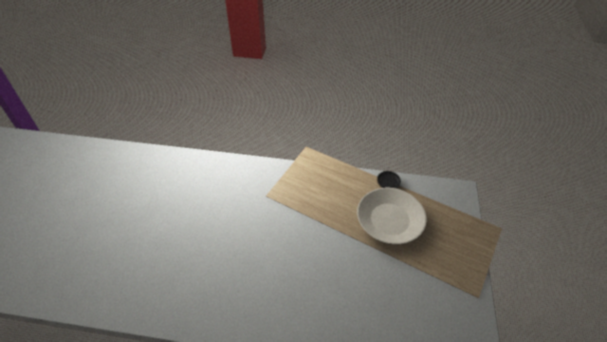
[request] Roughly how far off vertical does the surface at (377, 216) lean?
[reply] approximately 90 degrees
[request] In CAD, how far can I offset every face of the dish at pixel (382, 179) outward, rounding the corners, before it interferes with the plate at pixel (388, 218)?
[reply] approximately 1.0 cm
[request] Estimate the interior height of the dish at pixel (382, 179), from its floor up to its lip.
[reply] approximately 1.0 cm
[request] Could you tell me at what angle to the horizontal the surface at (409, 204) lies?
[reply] approximately 30 degrees
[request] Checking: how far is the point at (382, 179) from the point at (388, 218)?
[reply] approximately 12.9 cm
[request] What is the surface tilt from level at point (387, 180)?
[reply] approximately 1 degree
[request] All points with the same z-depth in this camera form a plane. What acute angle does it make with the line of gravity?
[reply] approximately 48 degrees
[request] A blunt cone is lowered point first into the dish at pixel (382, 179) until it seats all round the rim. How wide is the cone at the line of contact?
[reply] approximately 6.1 cm
